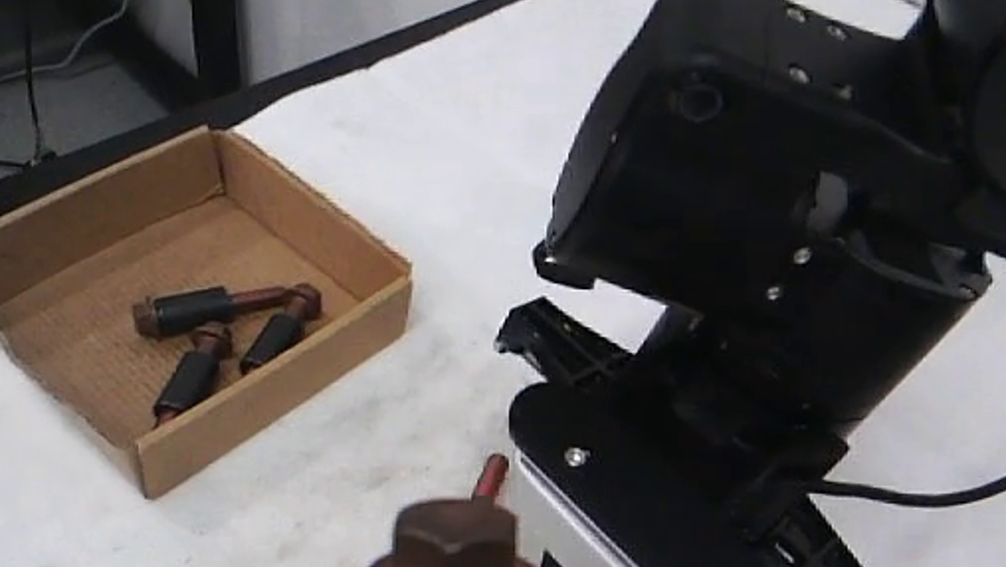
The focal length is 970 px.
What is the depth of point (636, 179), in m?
0.21
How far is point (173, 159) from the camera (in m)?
0.51
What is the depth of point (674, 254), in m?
0.22
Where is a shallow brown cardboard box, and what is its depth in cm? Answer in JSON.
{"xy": [199, 213], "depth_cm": 53.1}
